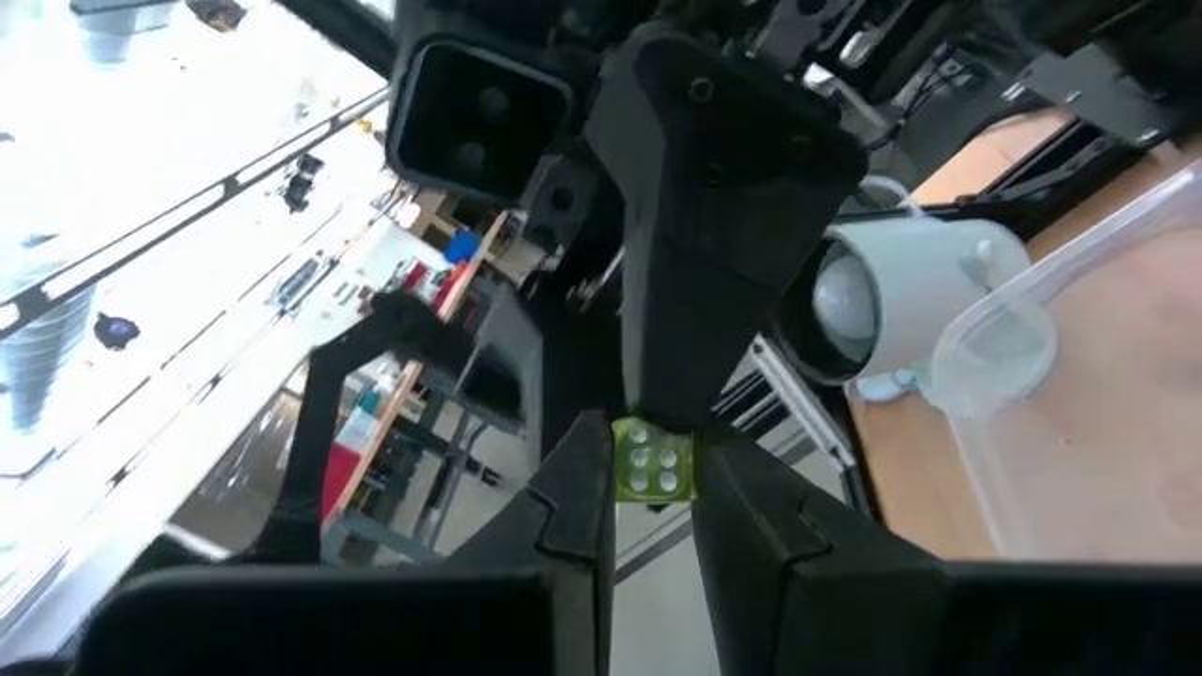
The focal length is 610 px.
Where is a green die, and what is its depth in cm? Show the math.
Location: (654, 462)
Edges: (653, 425), (653, 504)
Size in pixels = 504 - 425 = 79 px
Physical size ≈ 1.3 cm
Depth = focal length * physical size / size in pixels = 610 * 1.3 / 79 = 10.0 cm
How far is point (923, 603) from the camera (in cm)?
4.1
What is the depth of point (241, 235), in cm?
493.9
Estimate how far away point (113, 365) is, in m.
4.01
